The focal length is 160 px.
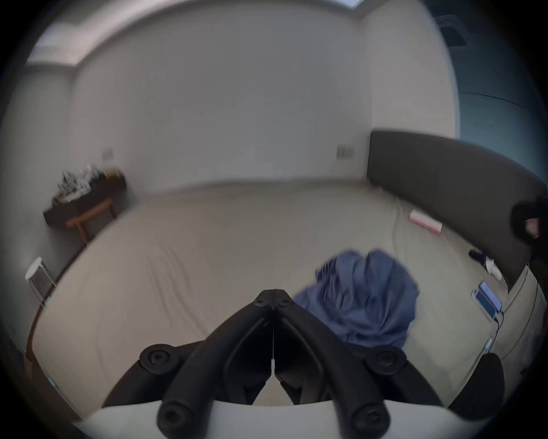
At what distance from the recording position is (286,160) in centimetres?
124.2

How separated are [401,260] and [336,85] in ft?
4.41

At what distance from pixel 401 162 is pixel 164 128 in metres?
1.77

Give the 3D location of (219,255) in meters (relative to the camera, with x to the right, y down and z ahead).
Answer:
(-0.183, 0.119, 0.518)

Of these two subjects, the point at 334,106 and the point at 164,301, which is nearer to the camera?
the point at 164,301

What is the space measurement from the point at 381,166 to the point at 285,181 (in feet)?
2.63

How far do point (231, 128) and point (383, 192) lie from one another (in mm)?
1276

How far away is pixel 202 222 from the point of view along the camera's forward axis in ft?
2.34

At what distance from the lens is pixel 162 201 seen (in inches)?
38.41

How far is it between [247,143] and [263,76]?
0.55 metres

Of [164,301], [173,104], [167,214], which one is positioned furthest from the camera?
[173,104]

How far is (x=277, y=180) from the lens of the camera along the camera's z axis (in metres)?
1.29

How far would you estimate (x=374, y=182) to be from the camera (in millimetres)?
1198

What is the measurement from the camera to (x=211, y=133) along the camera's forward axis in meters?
1.05

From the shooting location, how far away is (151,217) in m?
0.76

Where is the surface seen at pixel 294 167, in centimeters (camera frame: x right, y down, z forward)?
(17.0, -42.5, 127.6)

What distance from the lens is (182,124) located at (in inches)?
38.40

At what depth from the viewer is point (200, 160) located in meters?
1.13

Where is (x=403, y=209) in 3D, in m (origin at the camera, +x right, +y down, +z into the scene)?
(0.827, -0.065, 0.831)

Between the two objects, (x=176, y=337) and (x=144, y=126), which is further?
(x=144, y=126)

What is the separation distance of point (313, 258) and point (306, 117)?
3.589ft

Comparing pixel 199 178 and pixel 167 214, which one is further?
pixel 199 178

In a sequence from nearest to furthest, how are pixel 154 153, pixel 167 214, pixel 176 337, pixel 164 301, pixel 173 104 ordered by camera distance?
pixel 176 337
pixel 164 301
pixel 167 214
pixel 173 104
pixel 154 153
